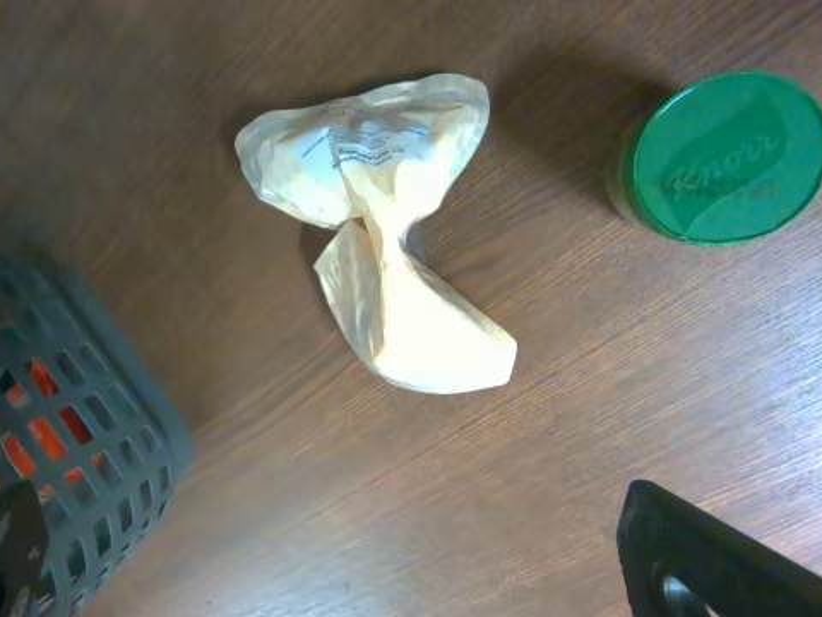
Input: What do the fingertips have to move, sideways, up/down and forward/back, to reach the green-lidded jar?
Output: Right 148 mm, up 29 mm, forward 147 mm
Input: How far are the pincers' tips from the pale bag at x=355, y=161?
Output: 204 mm
